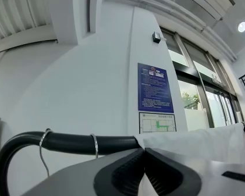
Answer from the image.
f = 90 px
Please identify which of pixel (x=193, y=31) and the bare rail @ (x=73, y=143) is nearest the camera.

Looks like the bare rail @ (x=73, y=143).

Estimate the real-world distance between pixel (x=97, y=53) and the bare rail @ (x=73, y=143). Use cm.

About 84.1 cm.

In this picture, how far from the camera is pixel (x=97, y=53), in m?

Pixel (x=97, y=53) sits about 0.781 m away.

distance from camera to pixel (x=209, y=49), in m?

Approximately 2.310 m.

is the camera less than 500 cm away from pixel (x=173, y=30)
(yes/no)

Yes

